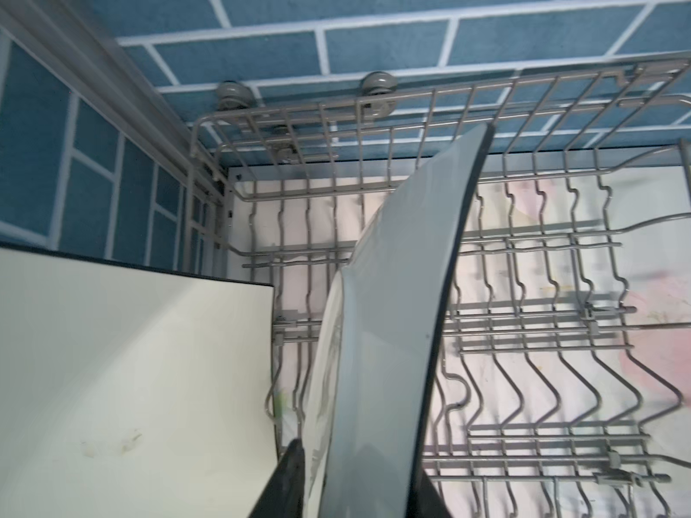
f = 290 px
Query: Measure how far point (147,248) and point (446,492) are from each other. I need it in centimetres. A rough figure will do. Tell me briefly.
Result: Approximately 29 cm.
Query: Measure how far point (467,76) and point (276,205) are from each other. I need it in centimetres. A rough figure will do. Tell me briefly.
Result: Approximately 21 cm.
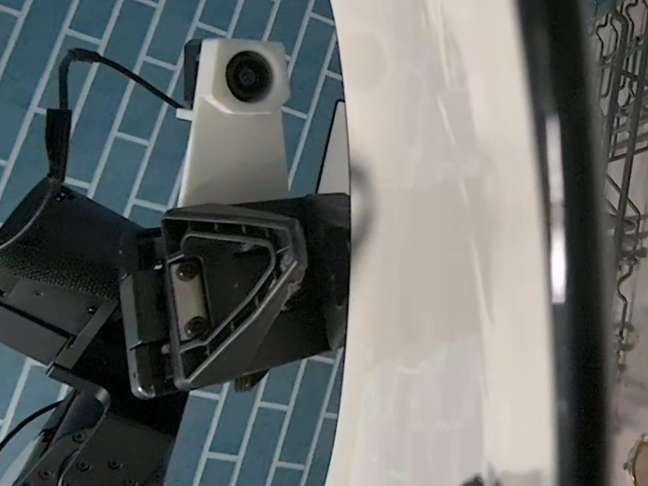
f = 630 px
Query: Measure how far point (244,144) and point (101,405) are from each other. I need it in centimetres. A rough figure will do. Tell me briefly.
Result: Approximately 15 cm.
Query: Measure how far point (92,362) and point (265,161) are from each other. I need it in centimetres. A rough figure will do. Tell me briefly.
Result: Approximately 13 cm.
